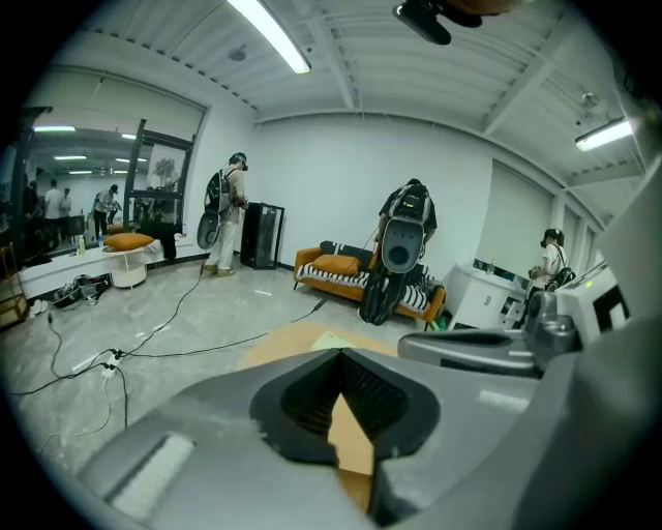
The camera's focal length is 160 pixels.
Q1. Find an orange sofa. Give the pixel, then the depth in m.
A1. x=306, y=258, 1.82m

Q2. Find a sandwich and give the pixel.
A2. I can't see the sandwich here.

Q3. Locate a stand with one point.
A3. x=407, y=243

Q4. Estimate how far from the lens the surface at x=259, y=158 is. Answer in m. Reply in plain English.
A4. Close to 2.26m.

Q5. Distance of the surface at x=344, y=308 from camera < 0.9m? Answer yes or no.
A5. No

